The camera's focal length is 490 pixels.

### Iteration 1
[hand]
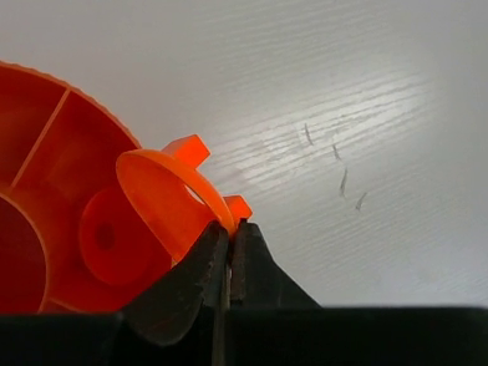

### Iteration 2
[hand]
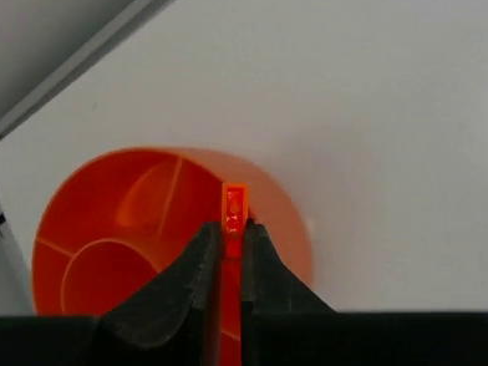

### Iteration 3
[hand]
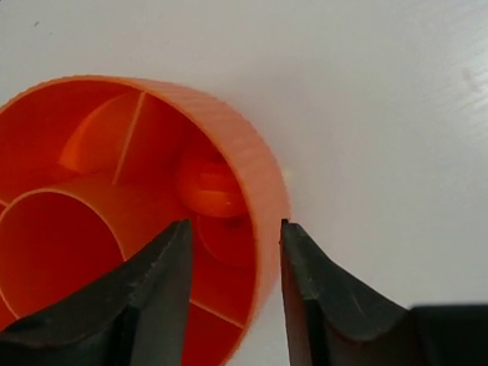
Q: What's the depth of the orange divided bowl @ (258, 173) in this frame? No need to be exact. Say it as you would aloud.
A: Twenty-one centimetres.
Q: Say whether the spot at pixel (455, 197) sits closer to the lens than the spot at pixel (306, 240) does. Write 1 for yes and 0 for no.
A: 0
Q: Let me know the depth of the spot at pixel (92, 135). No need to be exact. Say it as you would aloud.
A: Twenty-eight centimetres.
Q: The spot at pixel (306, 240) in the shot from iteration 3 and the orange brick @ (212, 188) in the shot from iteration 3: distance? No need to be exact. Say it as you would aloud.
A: Eleven centimetres.
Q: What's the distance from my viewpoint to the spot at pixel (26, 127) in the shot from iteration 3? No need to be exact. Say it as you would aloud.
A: Twenty-four centimetres.
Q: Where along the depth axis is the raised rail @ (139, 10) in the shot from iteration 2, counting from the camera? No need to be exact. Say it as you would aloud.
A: Thirty-six centimetres.
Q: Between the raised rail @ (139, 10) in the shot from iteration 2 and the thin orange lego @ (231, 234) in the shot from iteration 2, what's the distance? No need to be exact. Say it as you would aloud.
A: Twenty-seven centimetres.
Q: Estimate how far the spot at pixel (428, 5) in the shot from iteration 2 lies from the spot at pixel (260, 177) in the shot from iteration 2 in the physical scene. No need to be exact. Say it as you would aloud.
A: Fourteen centimetres.
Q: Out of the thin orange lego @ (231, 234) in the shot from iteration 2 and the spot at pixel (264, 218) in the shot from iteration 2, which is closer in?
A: The thin orange lego @ (231, 234) in the shot from iteration 2.
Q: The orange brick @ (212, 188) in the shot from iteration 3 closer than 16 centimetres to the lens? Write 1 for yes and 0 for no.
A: 0
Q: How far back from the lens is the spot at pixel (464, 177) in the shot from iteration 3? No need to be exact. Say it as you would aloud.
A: Twenty-five centimetres.
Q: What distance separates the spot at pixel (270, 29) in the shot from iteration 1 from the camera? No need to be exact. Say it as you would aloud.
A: Thirty centimetres.
